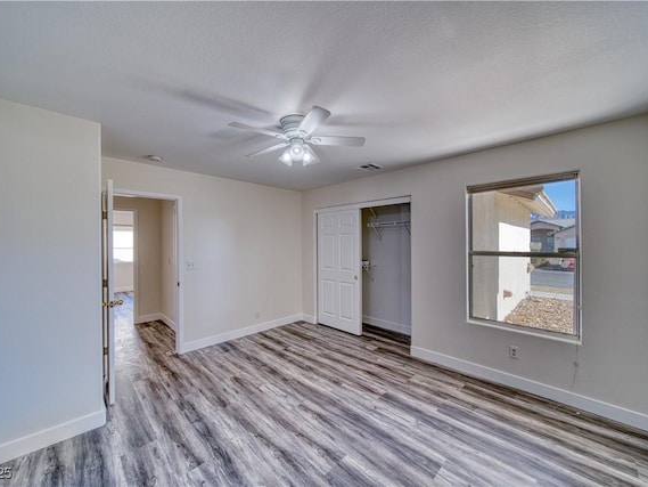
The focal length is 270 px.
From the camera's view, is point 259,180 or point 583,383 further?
point 259,180

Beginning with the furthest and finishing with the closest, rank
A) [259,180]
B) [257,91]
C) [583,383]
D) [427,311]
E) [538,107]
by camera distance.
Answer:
[259,180], [427,311], [583,383], [538,107], [257,91]

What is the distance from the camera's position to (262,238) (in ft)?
15.2

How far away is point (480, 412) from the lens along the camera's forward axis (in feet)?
8.08

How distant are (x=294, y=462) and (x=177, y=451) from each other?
867 mm

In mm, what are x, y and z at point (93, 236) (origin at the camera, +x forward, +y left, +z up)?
(2130, 1875, 56)

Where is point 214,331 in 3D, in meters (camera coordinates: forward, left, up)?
(3.98, 1.64, -1.30)

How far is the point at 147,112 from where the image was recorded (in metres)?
2.01

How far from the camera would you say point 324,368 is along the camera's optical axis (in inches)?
128

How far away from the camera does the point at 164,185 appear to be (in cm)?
350

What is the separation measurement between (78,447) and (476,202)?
14.0 feet

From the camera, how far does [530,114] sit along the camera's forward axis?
2203 mm

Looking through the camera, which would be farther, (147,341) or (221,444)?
(147,341)

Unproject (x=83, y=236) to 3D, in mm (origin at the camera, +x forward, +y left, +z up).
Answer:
(2088, 1924, 55)

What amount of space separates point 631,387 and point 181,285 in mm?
4650

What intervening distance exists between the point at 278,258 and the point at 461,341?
3.05 meters

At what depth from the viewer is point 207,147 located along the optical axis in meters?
2.76

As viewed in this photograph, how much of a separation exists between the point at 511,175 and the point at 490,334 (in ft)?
5.51

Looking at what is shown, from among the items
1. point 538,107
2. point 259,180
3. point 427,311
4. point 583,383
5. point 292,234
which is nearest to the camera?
point 538,107

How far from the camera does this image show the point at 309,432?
2170 mm

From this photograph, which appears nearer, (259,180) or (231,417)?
(231,417)

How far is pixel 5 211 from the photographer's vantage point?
5.85 feet

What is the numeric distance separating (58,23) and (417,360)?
4.11 m
